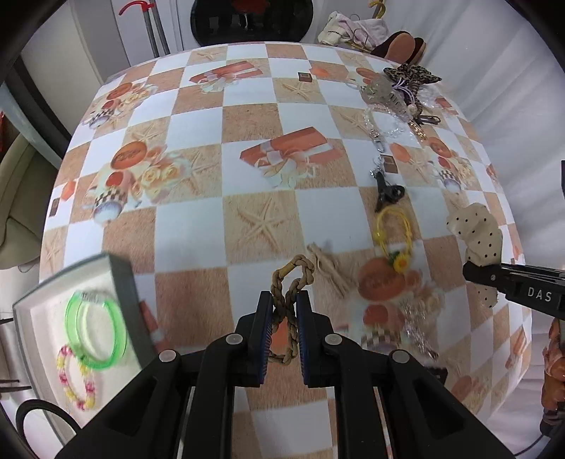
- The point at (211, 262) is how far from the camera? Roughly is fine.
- 7 inches
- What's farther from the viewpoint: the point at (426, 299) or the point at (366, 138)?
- the point at (366, 138)
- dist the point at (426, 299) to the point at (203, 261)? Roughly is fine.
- 9 inches
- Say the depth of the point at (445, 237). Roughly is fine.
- 8 inches
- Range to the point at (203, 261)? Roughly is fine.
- 7 inches
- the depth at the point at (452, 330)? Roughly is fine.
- 7 inches
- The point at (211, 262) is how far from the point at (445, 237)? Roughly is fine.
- 10 inches
